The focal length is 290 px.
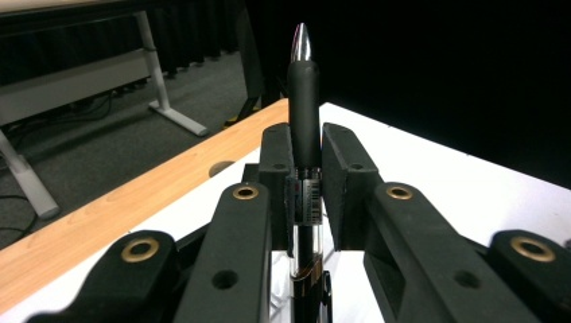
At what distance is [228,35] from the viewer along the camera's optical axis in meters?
2.540

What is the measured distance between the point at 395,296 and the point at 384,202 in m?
0.022

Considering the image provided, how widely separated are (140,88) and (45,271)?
208.3 centimetres

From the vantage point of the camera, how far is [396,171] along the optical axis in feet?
1.344

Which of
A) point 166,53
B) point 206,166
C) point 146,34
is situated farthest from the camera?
point 166,53

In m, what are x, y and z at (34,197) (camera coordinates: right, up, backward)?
(-1.049, -0.148, -1.211)

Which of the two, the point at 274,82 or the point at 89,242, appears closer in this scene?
the point at 89,242

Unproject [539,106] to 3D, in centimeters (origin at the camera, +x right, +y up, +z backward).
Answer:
(53.0, 11.5, -60.5)

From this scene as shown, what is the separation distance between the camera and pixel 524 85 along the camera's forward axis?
612mm

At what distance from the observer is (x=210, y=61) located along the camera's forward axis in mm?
2551

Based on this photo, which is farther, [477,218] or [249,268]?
[477,218]

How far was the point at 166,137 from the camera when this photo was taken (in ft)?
5.310

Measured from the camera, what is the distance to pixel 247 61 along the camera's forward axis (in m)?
1.433

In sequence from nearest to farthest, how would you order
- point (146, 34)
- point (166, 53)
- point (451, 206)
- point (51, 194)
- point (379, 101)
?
point (451, 206), point (379, 101), point (51, 194), point (146, 34), point (166, 53)

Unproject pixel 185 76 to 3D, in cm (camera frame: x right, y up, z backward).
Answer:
(-78.7, 67.4, -229.0)

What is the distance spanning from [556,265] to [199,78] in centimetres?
241.3

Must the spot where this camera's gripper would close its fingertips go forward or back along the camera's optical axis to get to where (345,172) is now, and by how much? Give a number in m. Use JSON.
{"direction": "back", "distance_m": 0.032}

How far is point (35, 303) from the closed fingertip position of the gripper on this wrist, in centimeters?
30.3

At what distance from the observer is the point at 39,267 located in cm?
30.5

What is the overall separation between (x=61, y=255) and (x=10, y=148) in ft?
4.358

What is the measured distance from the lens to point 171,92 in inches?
81.67

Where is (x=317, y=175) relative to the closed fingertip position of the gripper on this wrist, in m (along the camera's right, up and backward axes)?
(0.001, -0.003, 0.011)

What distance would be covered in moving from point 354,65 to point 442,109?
0.324 m

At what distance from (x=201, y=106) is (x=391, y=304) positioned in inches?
77.19

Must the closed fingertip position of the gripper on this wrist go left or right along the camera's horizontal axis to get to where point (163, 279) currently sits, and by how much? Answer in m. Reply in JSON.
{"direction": "left", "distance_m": 0.033}

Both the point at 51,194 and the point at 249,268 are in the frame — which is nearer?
the point at 249,268

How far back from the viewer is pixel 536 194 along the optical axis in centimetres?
37.4
